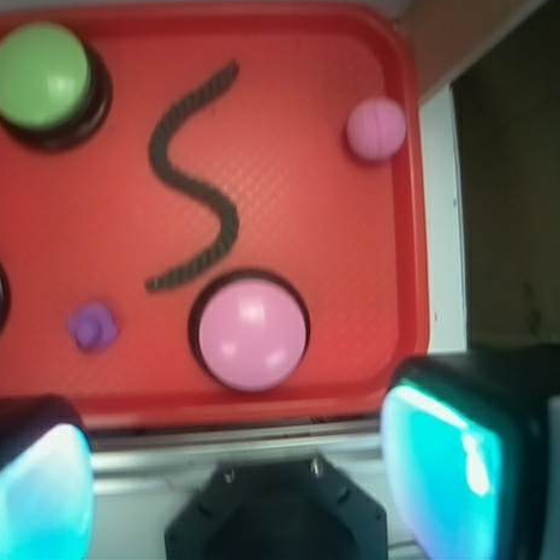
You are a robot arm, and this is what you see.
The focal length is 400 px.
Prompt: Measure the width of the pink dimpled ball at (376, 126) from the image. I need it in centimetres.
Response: 4.0

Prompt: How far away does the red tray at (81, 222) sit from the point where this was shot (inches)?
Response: 11.1

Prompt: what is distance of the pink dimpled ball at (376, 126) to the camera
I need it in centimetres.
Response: 26.3

